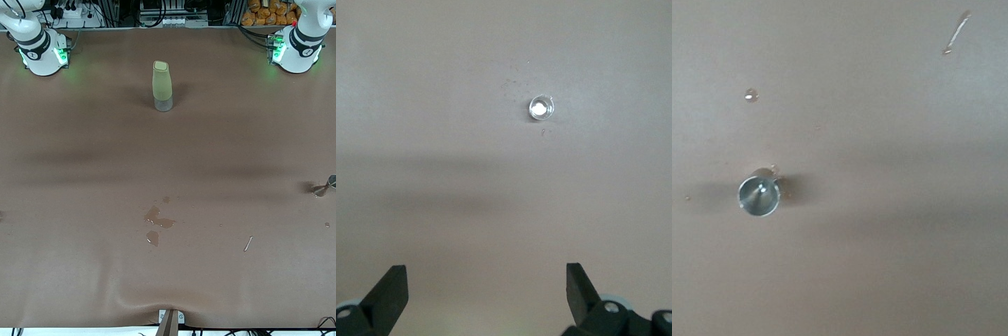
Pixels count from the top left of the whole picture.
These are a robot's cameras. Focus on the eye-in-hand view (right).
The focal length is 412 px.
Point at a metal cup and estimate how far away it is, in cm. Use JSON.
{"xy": [758, 194], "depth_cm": 49.0}
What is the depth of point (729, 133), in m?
0.58
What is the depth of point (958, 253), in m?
0.61
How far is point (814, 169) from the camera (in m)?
0.59
